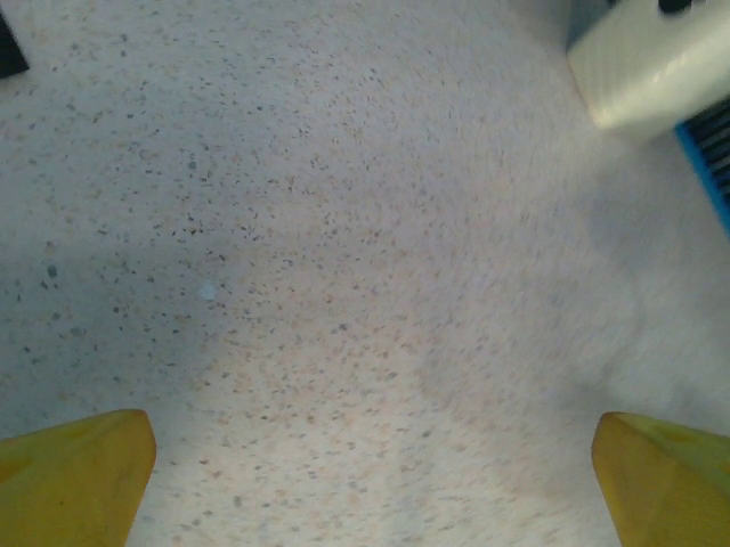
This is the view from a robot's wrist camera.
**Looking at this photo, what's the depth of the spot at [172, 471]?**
7.1 in

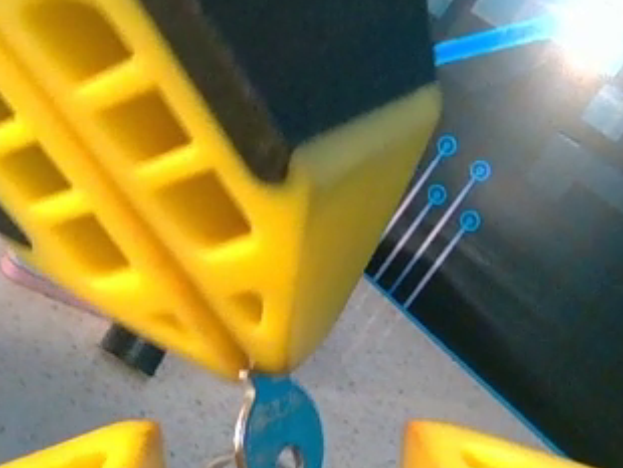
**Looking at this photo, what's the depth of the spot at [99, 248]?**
4.0 in

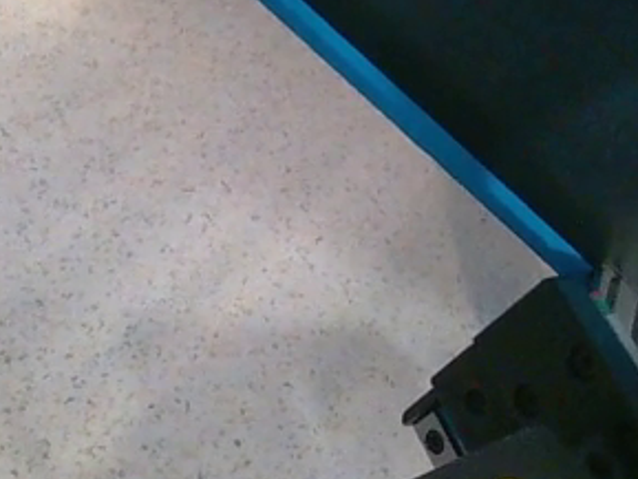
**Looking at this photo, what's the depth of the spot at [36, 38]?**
19.3 in

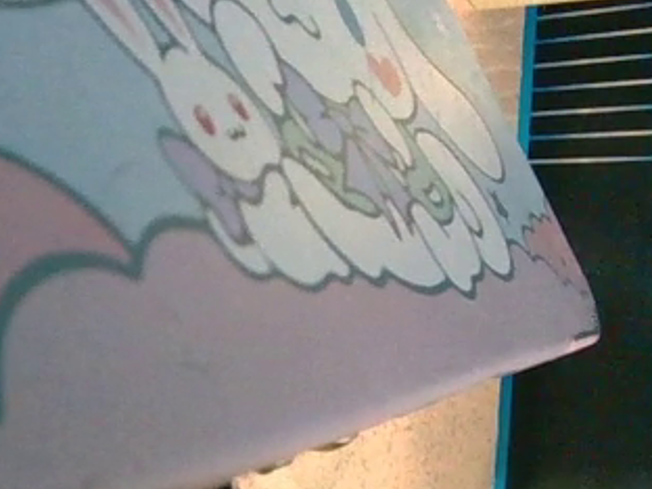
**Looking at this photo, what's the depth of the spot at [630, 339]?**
24.5 in

